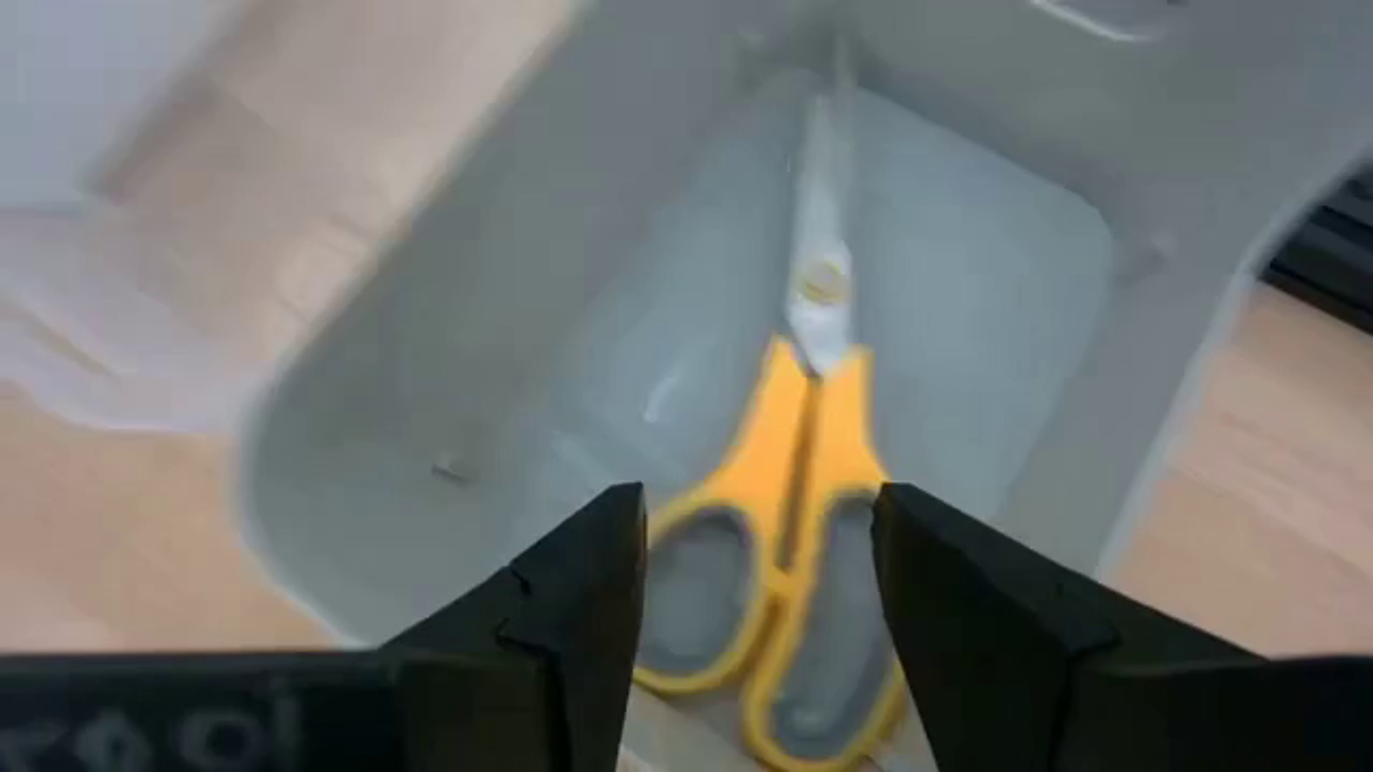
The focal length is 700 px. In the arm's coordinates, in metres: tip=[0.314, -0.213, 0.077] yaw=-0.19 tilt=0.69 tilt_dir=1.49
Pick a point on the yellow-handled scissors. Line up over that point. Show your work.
Yellow-handled scissors: pixel (805, 494)
Going straight down, the gripper lands at: (753, 536)
Gap right in the picture ≈ 0.011 m
Gap up in the picture ≈ 0.009 m
Picture right, in the arm's axes = (cos(yaw), sin(yaw)) = (cos(-0.19), sin(-0.19)) = (0.982, -0.189)
Picture up, in the arm's axes = (-sin(yaw), cos(yaw)) = (0.189, 0.982)
Move = gap right × picture right + gap up × picture up = 0.011 × (0.982, -0.189) + 0.009 × (0.189, 0.982) = (0.013, 0.007) m
Goal = tip + move = (0.314, -0.213) + (0.013, 0.007) = (0.327, -0.206) m
Distance to move = √(0.013² + 0.007²) = 0.015 m
Lined up to begin with (within 0.02 m)? 0.015 < 0.02, so yes
